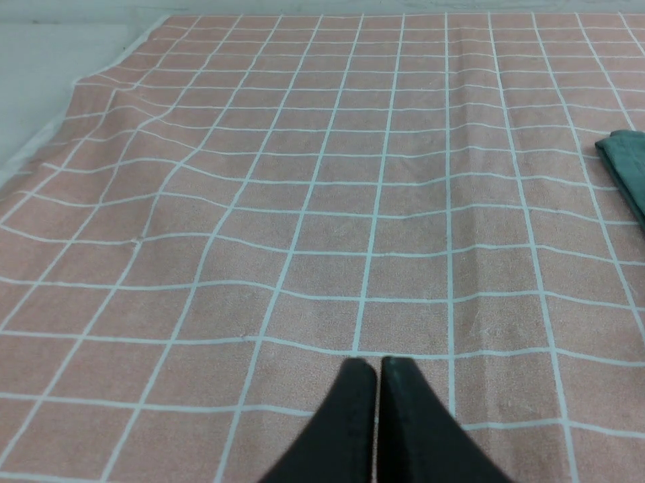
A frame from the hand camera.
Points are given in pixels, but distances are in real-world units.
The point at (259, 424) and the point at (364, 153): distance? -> 24.5 cm
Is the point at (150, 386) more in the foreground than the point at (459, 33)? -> yes
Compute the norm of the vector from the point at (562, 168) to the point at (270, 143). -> 21.9 cm
